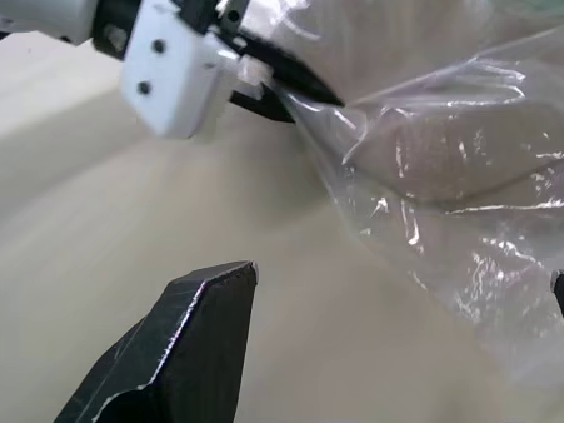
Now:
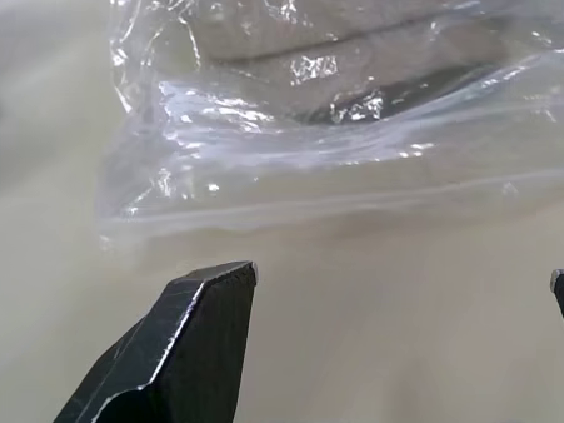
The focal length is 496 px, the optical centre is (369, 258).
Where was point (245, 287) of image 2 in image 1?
on the gripper
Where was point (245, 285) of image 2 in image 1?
on the gripper
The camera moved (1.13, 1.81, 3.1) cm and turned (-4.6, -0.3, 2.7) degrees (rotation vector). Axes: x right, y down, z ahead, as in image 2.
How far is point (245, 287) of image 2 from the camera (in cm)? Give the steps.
Match in image 1: it moves with the camera, so can't triangulate
Depth by eye ≈ 9.4 cm
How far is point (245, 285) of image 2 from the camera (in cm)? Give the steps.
Match in image 1: it moves with the camera, so can't triangulate
Depth by eye ≈ 9.4 cm
